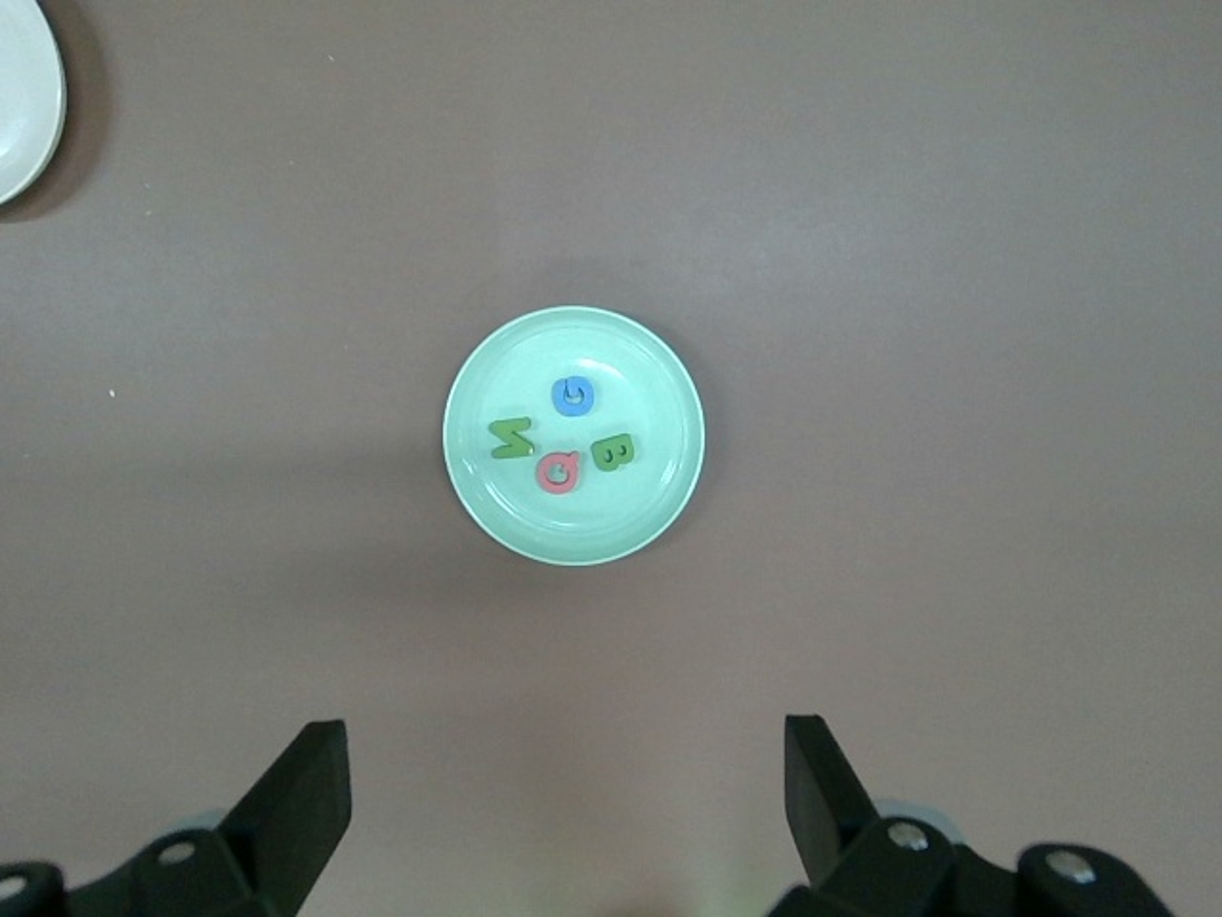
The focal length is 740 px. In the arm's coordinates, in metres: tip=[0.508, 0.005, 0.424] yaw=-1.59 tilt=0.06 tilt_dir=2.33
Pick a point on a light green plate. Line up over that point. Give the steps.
Light green plate: at (575, 488)
Spot straight below the gripper: (618, 453)
Error right in the image ≈ -0.034 m
Error up in the image ≈ -0.028 m
Image right, in the arm's axes = (cos(yaw), sin(yaw)) = (cos(-1.59), sin(-1.59)) = (-0.019, -1.000)
Image up, in the arm's axes = (-sin(yaw), cos(yaw)) = (1.000, -0.019)
Move = error right × image right + error up × image up = -0.034 × (-0.019, -1.000) + (-0.028) × (1.000, -0.019) = (-0.027, 0.035) m
Target = tip + move = (0.508, 0.005) + (-0.027, 0.035) = (0.481, 0.040) m
Length of the move = √((-0.027)² + 0.035²) = 0.044 m
Lined up before moving (within 0.02 m)? 0.044 ≥ 0.02, so no
